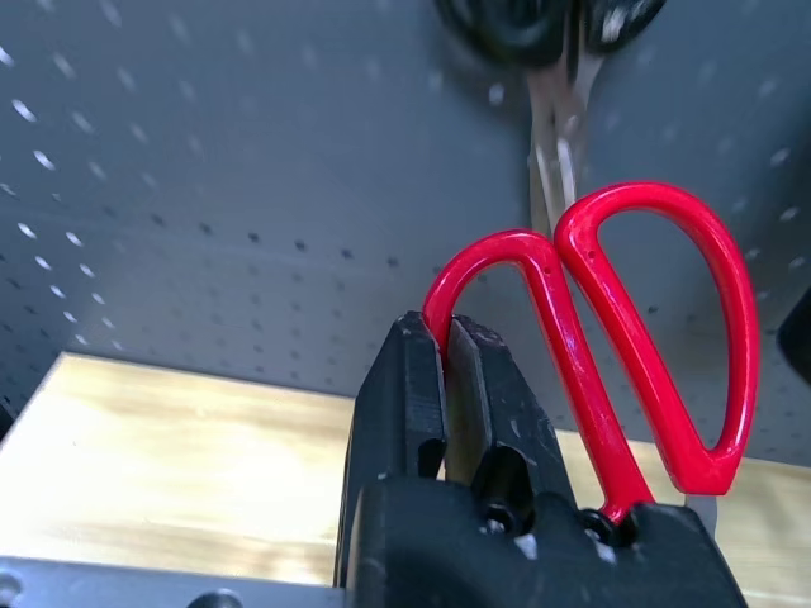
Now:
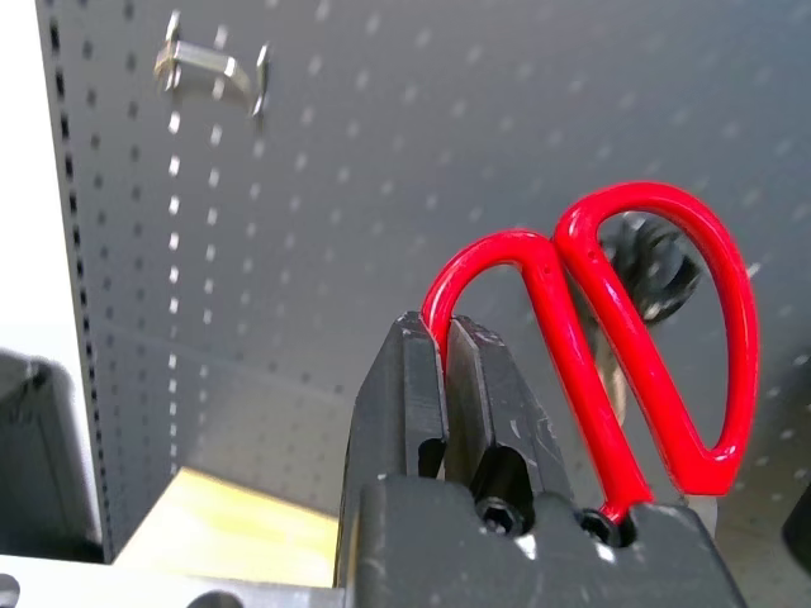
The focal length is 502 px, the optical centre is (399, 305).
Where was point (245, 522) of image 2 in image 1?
[147, 403]
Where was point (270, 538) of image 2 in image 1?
[178, 416]
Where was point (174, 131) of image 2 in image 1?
out of view
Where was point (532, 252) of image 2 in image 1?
moved
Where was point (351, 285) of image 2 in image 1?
[155, 69]
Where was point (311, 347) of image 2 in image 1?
[140, 178]
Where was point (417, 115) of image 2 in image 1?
out of view
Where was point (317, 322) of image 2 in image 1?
[132, 138]
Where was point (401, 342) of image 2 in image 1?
on the gripper
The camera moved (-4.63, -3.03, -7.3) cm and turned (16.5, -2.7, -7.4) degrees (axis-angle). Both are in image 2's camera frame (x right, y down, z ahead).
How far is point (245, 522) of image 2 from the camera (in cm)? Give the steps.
Match in image 1: (147, 403)
Lens distortion: small
Without the rotation = (147, 403) rotated by (-16.5, 2.7, 7.4) degrees = (133, 526)
Parallax in x = 133 - 245 = -112 px
Pixels from centre = 133 - 399 = -266 px
Depth = (focal length * move right - pixels from centre * move ahead) / parallax = (502 * (-4.63) - (-266) * (-7.3)) / (-112) = (-2324.26 - 1941.8) / (-112) = -4266.06 / (-112) = 38.1 cm
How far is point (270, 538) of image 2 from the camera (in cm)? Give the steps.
Match in image 1: (178, 416)
Lens distortion: small
Without the rotation = (178, 416) rotated by (-16.5, 2.7, 7.4) degrees = (161, 546)
Parallax in x = 161 - 270 = -109 px
Pixels from centre = 161 - 399 = -238 px
Depth = (focal length * move right - pixels from centre * move ahead) / parallax = (502 * (-4.63) - (-238) * (-7.3)) / (-109) = (-2324.26 - 1737.4) / (-109) = -4061.66 / (-109) = 37.3 cm
